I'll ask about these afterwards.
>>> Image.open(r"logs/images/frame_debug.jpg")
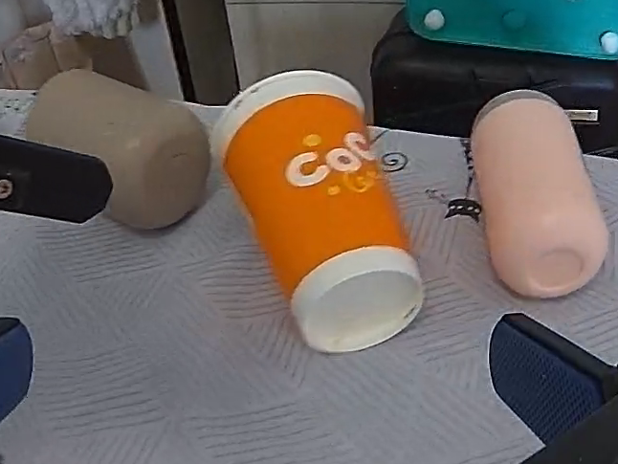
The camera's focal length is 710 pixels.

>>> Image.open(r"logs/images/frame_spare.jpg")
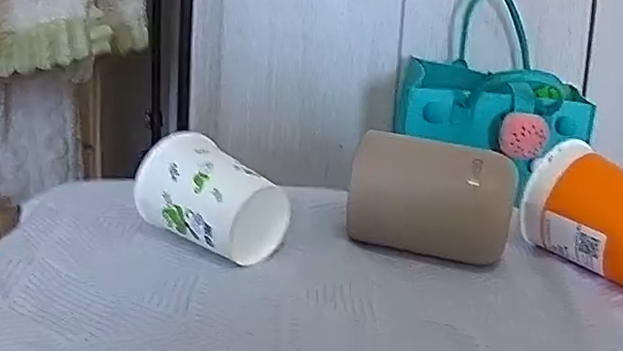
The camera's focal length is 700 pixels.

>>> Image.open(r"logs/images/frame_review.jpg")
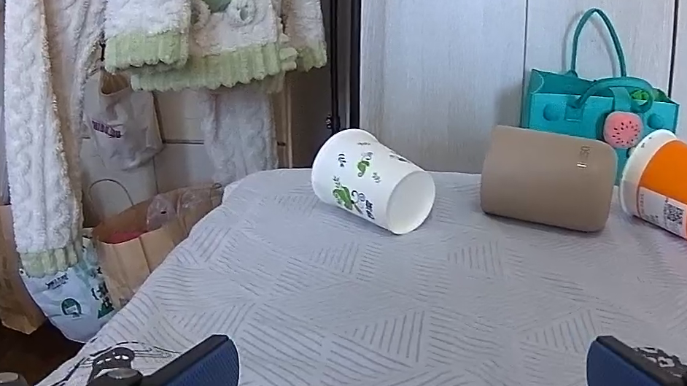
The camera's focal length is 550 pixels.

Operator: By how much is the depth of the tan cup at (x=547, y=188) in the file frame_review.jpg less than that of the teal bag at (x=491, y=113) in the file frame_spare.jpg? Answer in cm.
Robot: 54.0 centimetres
